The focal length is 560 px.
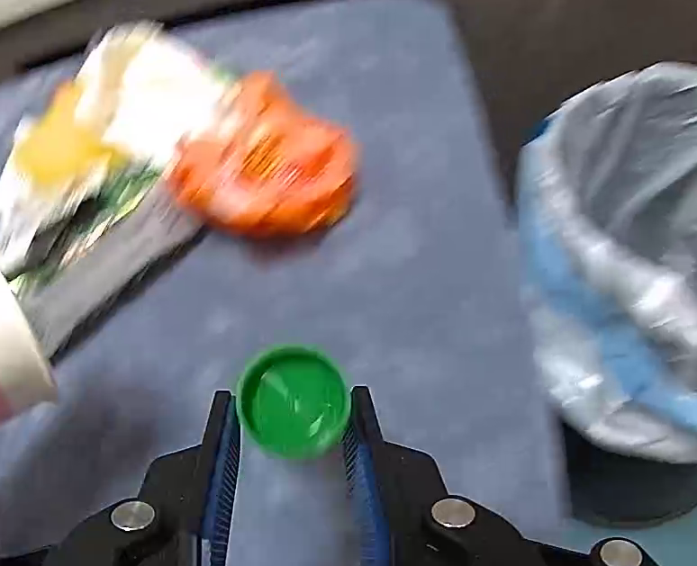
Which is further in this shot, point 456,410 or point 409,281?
point 409,281

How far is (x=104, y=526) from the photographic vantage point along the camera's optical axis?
7.2 centimetres

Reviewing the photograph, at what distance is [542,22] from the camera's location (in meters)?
0.738

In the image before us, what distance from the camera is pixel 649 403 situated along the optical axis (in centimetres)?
24.0

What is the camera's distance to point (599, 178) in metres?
0.391

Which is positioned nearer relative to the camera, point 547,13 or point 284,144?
point 284,144

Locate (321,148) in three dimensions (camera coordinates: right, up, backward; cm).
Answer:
(-1.4, 7.5, -30.7)

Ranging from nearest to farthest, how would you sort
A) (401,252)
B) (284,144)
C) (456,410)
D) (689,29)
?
(456,410) → (401,252) → (284,144) → (689,29)

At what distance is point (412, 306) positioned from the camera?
0.854 ft

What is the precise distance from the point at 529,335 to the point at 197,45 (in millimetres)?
427

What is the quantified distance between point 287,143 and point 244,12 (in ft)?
1.752

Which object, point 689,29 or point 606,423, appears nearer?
point 606,423

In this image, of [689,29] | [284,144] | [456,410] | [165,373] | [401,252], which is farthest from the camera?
[689,29]

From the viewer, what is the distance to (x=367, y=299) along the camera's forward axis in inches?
10.50

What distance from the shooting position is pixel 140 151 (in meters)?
0.312

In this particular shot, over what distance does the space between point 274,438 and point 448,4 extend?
0.767 meters

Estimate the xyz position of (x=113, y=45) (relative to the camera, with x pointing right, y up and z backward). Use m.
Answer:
(-0.142, 0.147, -0.300)

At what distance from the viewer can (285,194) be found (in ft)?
0.924

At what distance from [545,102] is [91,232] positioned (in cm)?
79.4

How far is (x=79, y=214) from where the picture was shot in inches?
10.10

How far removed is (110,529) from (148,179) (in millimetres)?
234

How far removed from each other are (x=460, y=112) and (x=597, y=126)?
100mm

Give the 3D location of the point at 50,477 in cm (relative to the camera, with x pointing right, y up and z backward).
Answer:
(-13.8, -9.4, -22.6)
